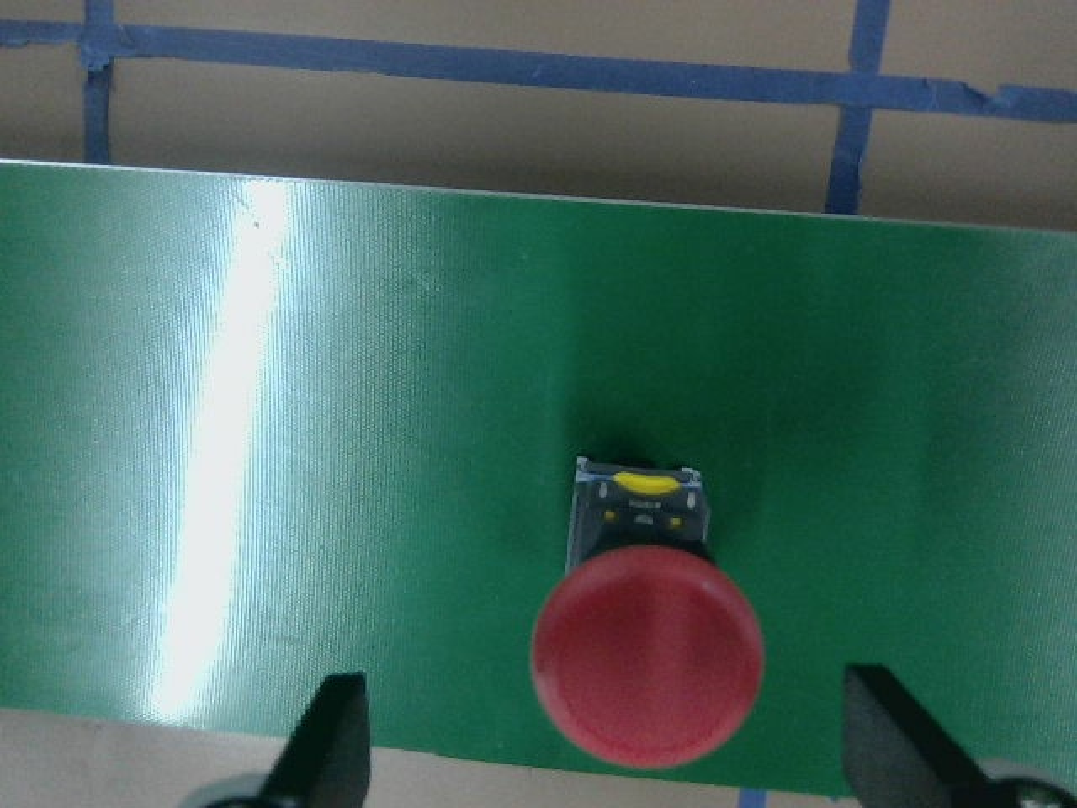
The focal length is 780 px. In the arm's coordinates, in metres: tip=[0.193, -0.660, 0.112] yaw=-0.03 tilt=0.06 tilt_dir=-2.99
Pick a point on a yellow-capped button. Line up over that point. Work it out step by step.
Yellow-capped button: at (641, 483)
Spot straight below the gripper: (599, 685)
Offset right in the image ≈ 0.011 m
Offset up in the image ≈ 0.036 m
Image right, in the arm's axes = (cos(yaw), sin(yaw)) = (cos(-0.03), sin(-0.03)) = (1.000, -0.030)
Image up, in the arm's axes = (-sin(yaw), cos(yaw)) = (0.030, 1.000)
Move = offset right · image right + offset up · image up = 0.011 · (1.000, -0.030) + 0.036 · (0.030, 1.000) = (0.012, 0.036) m
New position = tip + move = (0.193, -0.660) + (0.012, 0.036) = (0.205, -0.624) m
Length of the move = √(0.012² + 0.036²) = 0.038 m
Lined up to begin with (within 0.02 m)? 0.038 ≥ 0.02, so no
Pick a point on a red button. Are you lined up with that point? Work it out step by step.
Red button: at (648, 640)
Spot straight below the gripper: (599, 685)
Offset right in the image ≈ 0.010 m
Offset up in the image ≈ 0.011 m
Image right, in the arm's axes = (cos(yaw), sin(yaw)) = (cos(-0.03), sin(-0.03)) = (1.000, -0.030)
Image up, in the arm's axes = (-sin(yaw), cos(yaw)) = (0.030, 1.000)
Move = offset right · image right + offset up · image up = 0.010 · (1.000, -0.030) + 0.011 · (0.030, 1.000) = (0.010, 0.011) m
New position = tip + move = (0.193, -0.660) + (0.010, 0.011) = (0.203, -0.649) m
Length of the move = √(0.010² + 0.011²) = 0.015 m
Lined up (within 0.02 m)? 0.015 < 0.02, so yes
